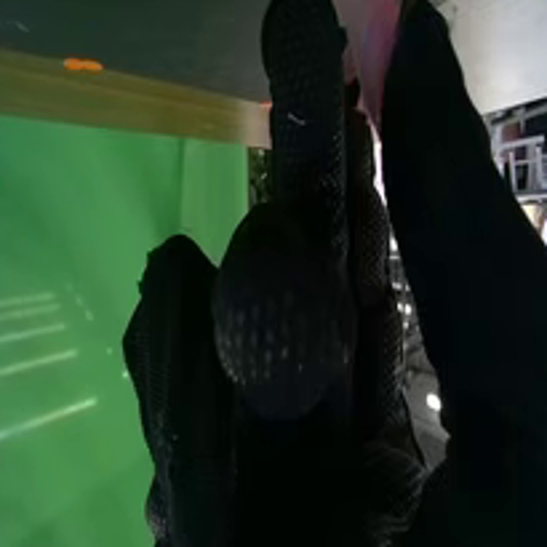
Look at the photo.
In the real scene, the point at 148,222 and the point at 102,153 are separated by 19.9 centimetres, point to point.
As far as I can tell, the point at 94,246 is 102.9 centimetres from the camera.
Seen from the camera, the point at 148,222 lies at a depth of 114.7 centimetres.
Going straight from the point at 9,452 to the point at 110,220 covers 48.2 centimetres.
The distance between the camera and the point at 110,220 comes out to 105.6 centimetres.
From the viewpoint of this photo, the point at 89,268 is 102.2 centimetres away.
